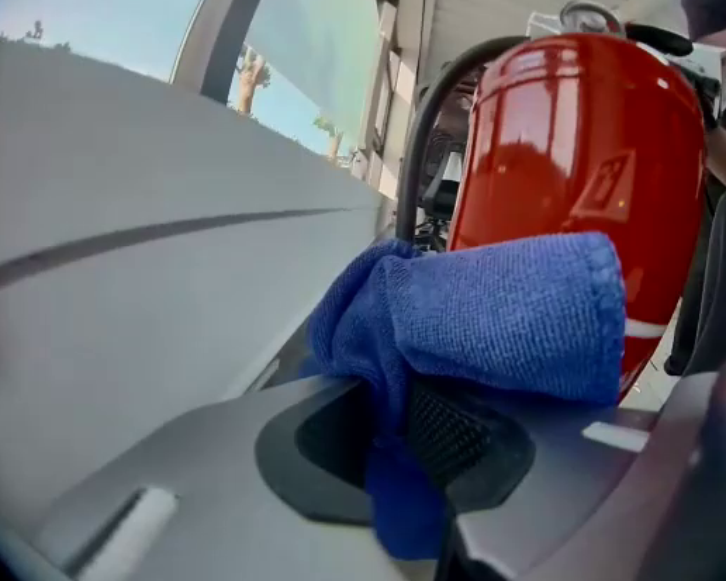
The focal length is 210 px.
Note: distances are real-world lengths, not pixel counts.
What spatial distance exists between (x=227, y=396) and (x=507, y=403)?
0.274 m

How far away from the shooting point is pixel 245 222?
202 mm

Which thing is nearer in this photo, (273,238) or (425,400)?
(425,400)

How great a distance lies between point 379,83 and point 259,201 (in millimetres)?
2230

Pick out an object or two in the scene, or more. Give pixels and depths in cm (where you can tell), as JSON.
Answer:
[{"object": "soft blue folded cloth", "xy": [501, 317], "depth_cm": 5.8}, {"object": "shiny red metal fire extinguisher", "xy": [578, 149]}]

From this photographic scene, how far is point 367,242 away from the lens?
1.052 meters

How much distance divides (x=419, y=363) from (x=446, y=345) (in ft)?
0.063

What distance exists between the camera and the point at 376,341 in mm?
94

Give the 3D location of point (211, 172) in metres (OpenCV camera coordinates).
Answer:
(-0.123, -0.090, 0.137)

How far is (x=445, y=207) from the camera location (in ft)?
3.295

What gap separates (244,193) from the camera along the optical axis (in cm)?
18.3

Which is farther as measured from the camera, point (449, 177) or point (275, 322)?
point (449, 177)

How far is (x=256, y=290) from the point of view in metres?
0.255

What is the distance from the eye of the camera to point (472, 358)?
6.4 cm

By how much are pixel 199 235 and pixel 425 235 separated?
52.43 inches

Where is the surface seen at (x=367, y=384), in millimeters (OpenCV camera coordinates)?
(2, 44, 96)

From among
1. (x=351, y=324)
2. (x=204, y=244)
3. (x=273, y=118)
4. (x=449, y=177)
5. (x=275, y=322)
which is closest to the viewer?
(x=351, y=324)

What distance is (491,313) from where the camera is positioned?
0.061m
